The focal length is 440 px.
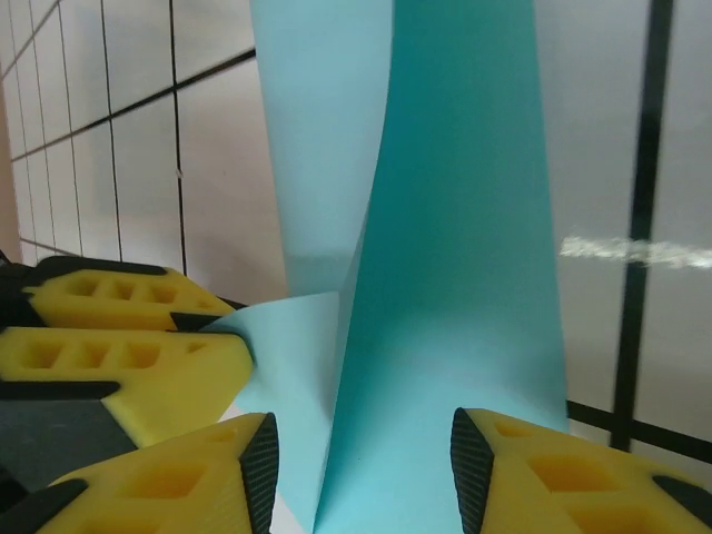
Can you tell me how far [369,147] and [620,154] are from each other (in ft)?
0.215

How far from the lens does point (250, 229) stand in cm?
17.7

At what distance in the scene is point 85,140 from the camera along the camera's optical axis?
12.81 inches

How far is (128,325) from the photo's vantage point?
135 millimetres

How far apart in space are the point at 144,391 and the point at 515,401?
90mm

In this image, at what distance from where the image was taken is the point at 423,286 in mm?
119

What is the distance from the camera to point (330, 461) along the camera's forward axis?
157mm

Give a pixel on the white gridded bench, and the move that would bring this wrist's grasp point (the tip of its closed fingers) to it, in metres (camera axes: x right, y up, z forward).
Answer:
(111,200), offset (-0.168, 0.083, 0.203)

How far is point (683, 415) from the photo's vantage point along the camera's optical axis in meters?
0.080

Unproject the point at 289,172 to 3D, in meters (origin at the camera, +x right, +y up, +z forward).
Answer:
(-0.023, 0.035, 0.155)

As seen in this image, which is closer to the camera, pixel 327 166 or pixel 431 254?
pixel 431 254

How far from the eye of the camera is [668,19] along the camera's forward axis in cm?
7.6

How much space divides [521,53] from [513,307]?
5.6 cm

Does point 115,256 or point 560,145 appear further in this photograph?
point 115,256

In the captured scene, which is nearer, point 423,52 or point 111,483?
point 111,483

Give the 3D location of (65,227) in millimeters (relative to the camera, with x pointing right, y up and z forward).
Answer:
(-265, 40, 398)

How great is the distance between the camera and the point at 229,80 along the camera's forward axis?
0.176 meters

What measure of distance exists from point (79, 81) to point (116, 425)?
1.034 ft
